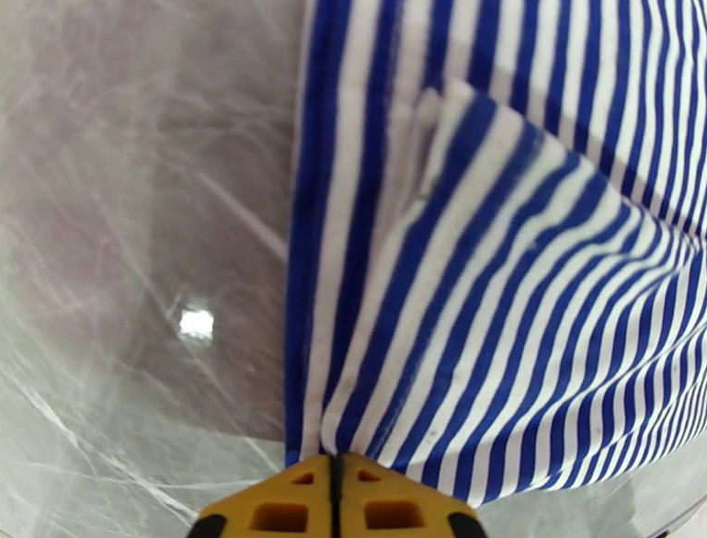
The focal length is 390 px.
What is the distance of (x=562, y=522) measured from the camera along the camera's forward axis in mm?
152

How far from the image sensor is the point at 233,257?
0.073m

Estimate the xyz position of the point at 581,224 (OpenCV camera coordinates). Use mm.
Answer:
(52, -10, 75)

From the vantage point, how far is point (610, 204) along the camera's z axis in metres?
0.071

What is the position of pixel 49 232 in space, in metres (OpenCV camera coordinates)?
(-0.068, -0.009, 0.065)

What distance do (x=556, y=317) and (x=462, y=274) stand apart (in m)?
0.033

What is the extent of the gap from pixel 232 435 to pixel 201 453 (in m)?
0.014

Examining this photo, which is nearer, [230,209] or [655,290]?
[230,209]

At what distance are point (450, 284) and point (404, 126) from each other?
1.32 inches

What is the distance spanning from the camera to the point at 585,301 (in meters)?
0.088

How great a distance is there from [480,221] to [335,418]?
0.055 metres

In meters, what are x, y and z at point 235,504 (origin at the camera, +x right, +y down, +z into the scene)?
(-0.023, 0.046, 0.062)

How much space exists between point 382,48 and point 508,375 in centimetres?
8.3

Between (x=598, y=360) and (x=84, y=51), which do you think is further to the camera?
(x=598, y=360)

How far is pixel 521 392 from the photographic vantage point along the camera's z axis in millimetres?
97

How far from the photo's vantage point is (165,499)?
0.105m

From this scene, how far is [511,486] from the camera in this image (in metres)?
0.107

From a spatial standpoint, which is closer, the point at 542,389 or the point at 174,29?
the point at 174,29

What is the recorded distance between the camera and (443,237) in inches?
2.92

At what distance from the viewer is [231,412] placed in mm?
89

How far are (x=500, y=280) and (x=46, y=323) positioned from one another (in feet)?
0.368
